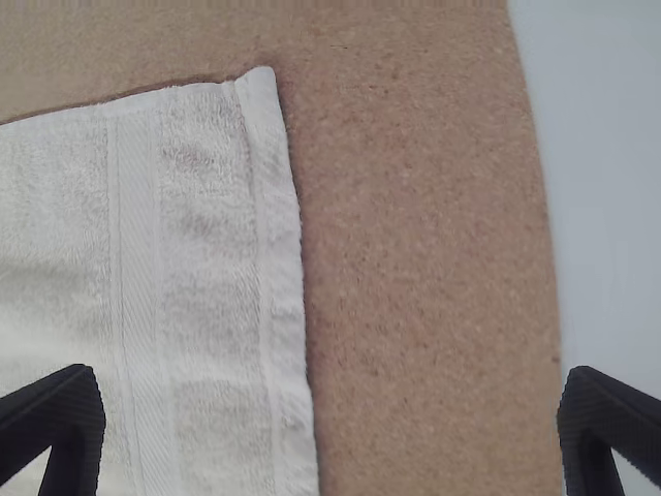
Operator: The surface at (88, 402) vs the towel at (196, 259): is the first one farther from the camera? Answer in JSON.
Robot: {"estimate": false}
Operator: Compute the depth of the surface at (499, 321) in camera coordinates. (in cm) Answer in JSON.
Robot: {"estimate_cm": 22.7}
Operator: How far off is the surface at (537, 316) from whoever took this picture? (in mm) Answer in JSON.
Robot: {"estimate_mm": 225}
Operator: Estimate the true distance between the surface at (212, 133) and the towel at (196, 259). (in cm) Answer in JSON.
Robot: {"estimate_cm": 5.6}
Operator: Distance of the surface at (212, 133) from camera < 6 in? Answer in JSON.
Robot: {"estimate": false}
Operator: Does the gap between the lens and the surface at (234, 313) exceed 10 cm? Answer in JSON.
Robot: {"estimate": true}
